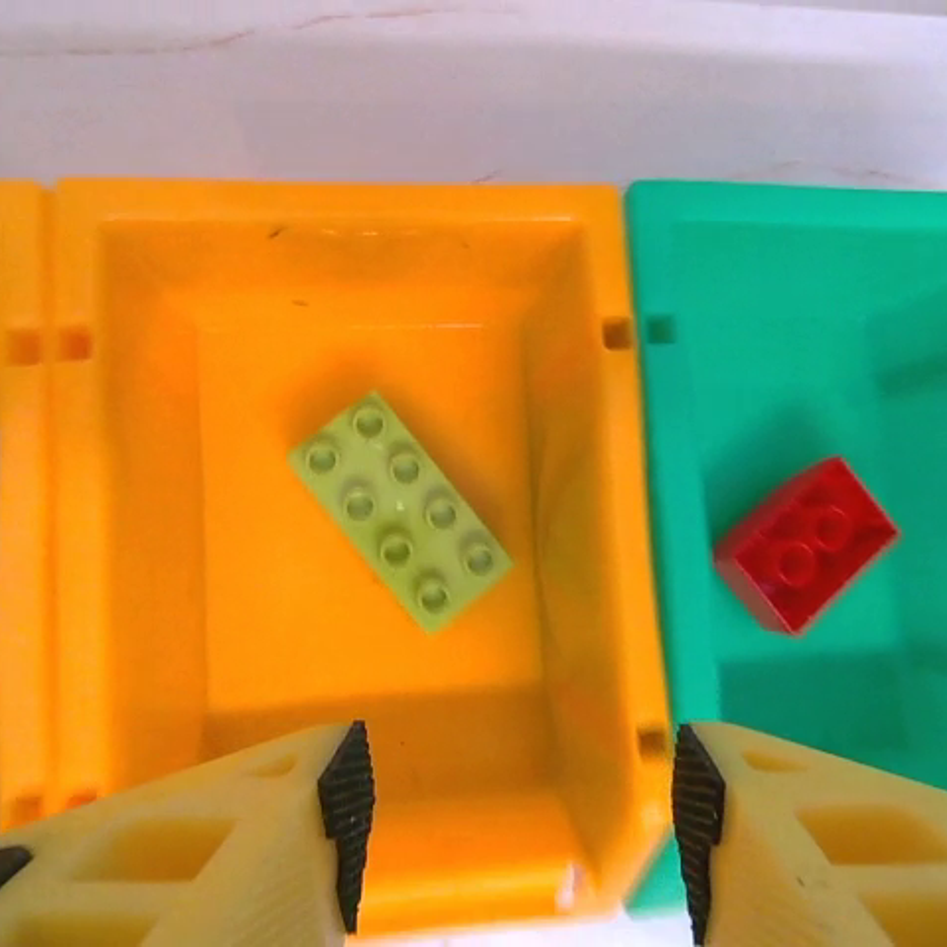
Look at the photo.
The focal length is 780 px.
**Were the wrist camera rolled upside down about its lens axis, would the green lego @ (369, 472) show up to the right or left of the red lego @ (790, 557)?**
right

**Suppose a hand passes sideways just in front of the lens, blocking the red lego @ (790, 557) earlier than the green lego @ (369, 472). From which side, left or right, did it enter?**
right

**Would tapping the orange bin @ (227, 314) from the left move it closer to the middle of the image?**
yes

